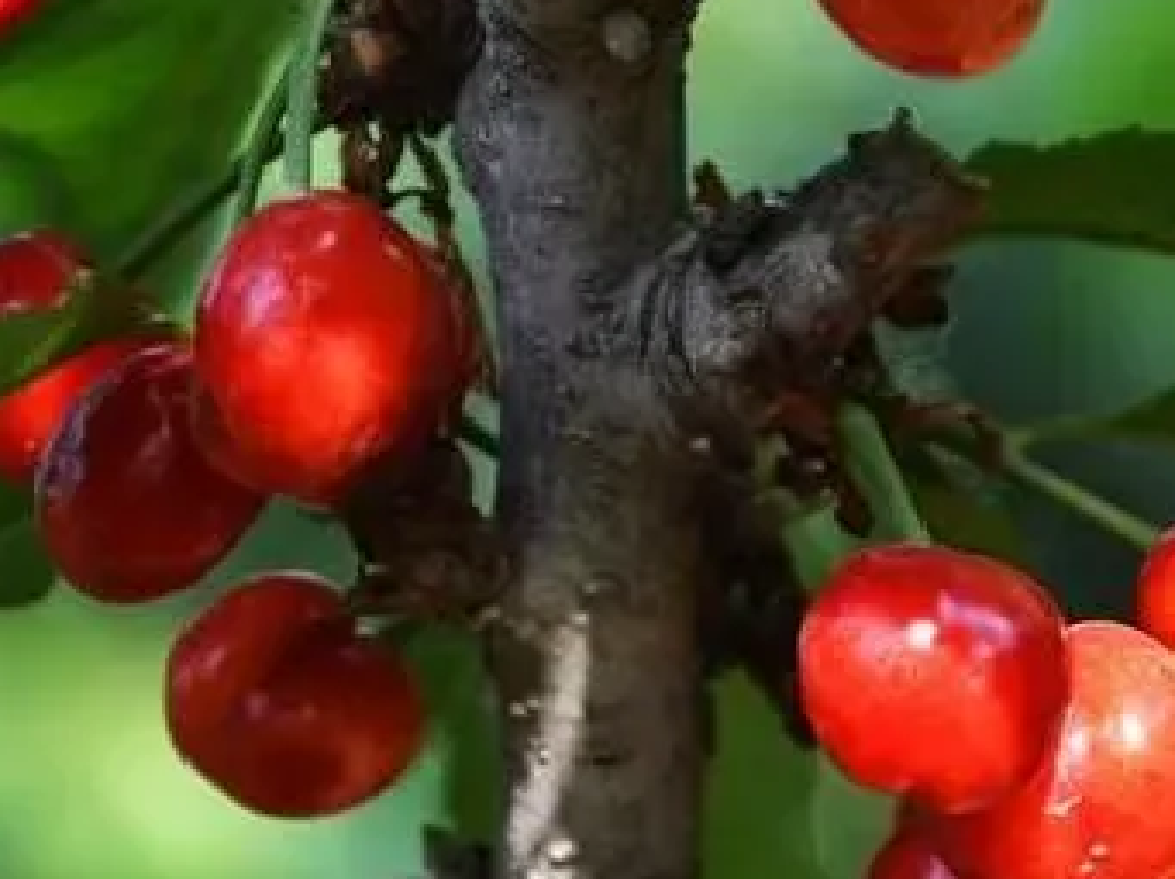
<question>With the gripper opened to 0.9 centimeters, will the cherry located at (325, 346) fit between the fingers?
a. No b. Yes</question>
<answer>a</answer>
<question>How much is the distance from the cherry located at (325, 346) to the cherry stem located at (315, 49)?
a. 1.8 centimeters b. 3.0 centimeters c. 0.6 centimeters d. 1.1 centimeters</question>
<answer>b</answer>
